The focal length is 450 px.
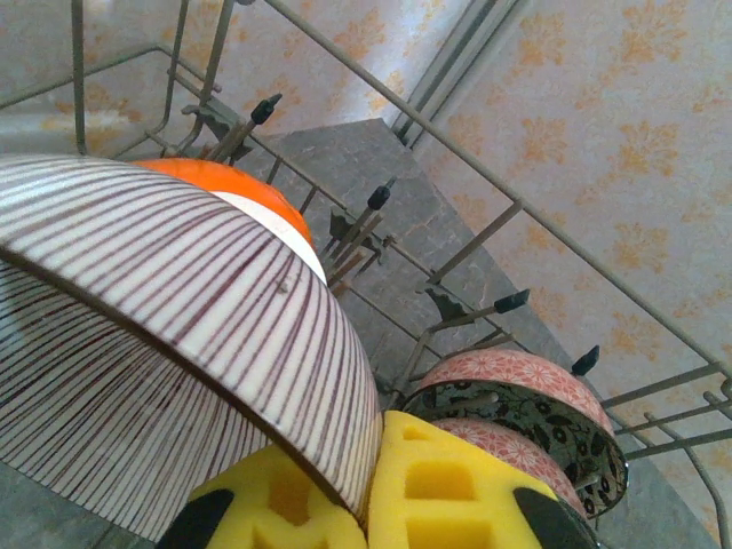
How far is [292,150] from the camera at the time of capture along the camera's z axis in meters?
0.418

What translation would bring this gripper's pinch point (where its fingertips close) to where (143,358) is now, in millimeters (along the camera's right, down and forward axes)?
(-66, -10, 36)

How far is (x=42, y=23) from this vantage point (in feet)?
0.752

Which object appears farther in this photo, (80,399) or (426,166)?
(426,166)

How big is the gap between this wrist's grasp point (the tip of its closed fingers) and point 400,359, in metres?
0.259

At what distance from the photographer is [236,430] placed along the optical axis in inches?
5.09

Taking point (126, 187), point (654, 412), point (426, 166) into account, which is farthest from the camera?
point (426, 166)

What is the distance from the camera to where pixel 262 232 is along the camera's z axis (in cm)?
7.3

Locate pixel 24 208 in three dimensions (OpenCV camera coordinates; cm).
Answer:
(-3.7, -0.7, 4.8)

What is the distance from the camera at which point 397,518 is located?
0.187 ft

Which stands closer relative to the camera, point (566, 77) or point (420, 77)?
point (566, 77)

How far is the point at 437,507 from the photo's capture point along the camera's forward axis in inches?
2.34

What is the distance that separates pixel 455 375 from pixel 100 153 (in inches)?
11.13

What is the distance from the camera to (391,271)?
394mm

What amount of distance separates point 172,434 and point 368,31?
1.191 feet

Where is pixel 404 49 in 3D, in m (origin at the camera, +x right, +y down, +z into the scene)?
(0.033, -0.216, 0.435)

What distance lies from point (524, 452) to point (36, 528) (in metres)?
0.226

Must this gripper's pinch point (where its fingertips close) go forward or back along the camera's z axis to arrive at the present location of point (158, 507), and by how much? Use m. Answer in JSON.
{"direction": "forward", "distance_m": 0.030}

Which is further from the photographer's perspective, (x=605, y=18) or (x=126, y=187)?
(x=605, y=18)

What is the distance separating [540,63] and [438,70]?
104 millimetres

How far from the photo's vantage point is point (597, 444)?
9.27 inches

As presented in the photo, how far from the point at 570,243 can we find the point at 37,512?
0.294 m

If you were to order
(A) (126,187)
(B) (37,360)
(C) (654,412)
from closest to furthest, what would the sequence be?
(A) (126,187), (B) (37,360), (C) (654,412)

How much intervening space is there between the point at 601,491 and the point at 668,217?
28.3 cm

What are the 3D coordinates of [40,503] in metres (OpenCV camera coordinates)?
(-0.156, 0.110, 0.209)

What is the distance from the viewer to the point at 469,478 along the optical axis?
0.226 feet

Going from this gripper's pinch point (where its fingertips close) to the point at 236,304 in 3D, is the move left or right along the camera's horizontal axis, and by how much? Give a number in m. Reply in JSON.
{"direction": "left", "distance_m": 0.017}
